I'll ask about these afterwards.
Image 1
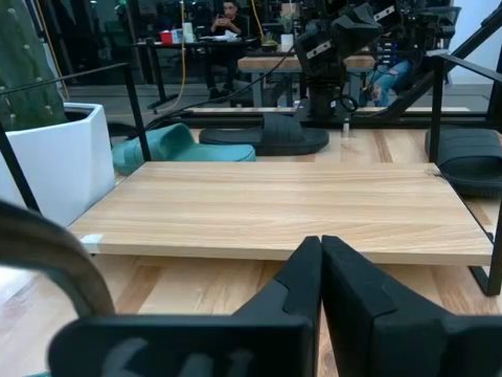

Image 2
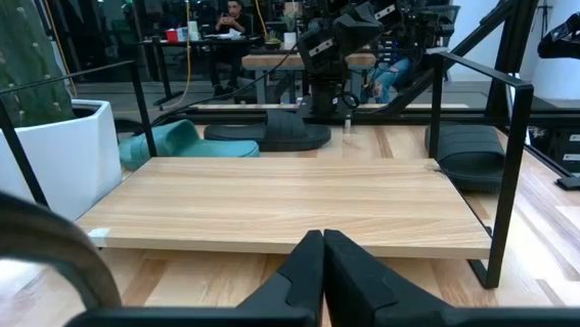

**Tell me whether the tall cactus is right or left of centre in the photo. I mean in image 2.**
left

